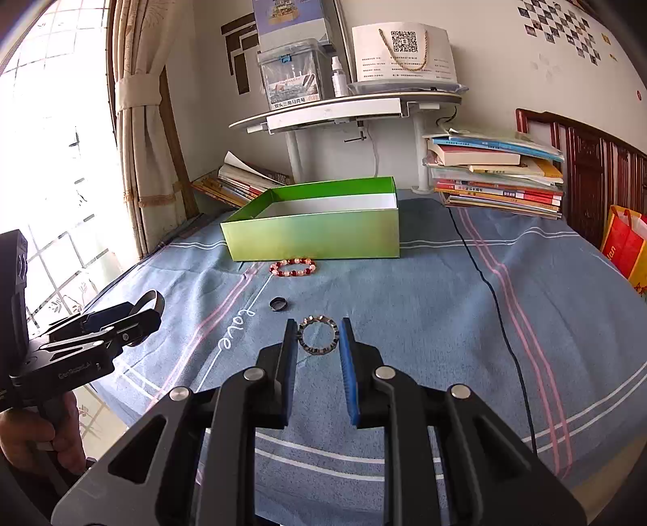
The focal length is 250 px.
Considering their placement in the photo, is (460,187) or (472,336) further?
(460,187)

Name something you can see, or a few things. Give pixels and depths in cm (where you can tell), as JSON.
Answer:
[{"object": "small beaded ring-shaped bracelet", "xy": [318, 335]}, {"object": "open green box", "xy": [316, 239], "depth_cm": 35.1}]

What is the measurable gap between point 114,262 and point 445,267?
2.641 feet

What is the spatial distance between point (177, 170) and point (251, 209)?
1.055 feet

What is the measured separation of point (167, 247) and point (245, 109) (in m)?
0.49

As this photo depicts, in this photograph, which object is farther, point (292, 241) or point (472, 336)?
point (292, 241)

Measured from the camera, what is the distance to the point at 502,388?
5.55 inches

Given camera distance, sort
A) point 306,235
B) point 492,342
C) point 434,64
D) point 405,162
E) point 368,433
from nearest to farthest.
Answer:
point 368,433 → point 492,342 → point 306,235 → point 434,64 → point 405,162

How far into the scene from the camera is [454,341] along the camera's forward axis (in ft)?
0.64

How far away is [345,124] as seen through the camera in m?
0.62

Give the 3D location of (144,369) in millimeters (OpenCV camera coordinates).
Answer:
(-203, 123, 216)

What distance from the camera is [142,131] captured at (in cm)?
42.3

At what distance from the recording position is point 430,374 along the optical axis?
175mm

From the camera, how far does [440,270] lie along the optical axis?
11.64 inches

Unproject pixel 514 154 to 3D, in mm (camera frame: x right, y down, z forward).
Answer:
(369, -206, 330)

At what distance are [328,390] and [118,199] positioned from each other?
0.65 m

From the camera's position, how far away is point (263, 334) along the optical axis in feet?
0.83

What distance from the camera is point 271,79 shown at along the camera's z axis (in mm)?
470
